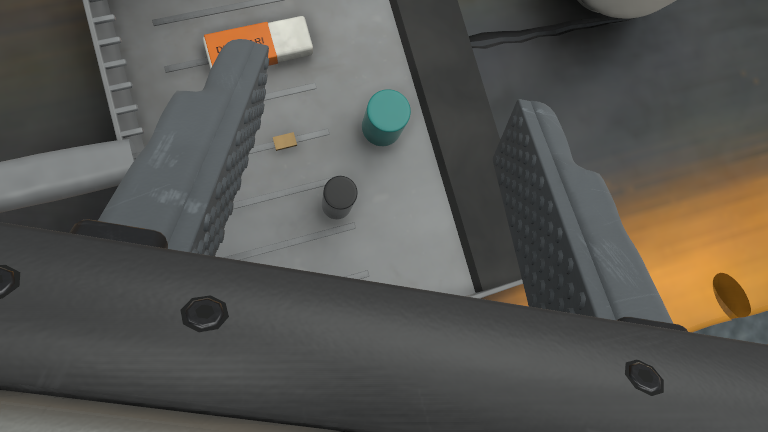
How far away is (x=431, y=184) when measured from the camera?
0.354 m

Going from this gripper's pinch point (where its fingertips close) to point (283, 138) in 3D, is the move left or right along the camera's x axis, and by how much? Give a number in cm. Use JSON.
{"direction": "left", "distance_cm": 6.2}

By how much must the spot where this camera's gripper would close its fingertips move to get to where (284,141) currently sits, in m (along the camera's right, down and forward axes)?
(-0.061, -0.016, 0.192)

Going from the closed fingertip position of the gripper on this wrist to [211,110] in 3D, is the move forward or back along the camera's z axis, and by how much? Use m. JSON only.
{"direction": "back", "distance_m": 0.040}

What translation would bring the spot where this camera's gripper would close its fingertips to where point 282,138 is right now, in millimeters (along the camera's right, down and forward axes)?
(-62, -18, 192)

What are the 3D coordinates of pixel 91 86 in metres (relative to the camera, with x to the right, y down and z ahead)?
(-0.173, -0.077, 0.337)

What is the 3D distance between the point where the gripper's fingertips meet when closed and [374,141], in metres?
0.196

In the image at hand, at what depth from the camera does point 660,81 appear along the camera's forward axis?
0.389m

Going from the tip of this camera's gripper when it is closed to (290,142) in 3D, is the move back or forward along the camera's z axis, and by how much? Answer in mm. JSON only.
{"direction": "forward", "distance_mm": 192}

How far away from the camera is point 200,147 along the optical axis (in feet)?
0.332

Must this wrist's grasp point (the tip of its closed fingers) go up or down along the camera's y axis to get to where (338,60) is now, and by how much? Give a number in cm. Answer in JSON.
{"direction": "up", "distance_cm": 6.8}

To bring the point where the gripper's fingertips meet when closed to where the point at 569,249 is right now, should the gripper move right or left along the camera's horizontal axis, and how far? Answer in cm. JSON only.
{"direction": "right", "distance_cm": 3.3}

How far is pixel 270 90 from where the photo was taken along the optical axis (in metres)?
0.348

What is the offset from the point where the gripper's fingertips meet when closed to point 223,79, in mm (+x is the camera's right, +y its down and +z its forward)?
(-35, 0, -29)

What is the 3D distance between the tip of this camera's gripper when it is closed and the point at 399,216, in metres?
0.201

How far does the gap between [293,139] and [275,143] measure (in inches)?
0.43

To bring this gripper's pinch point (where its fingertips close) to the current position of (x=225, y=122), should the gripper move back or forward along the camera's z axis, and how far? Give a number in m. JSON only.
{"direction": "back", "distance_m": 0.040}

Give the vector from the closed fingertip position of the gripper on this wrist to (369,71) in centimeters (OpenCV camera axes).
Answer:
(-1.0, -6.2, 20.8)
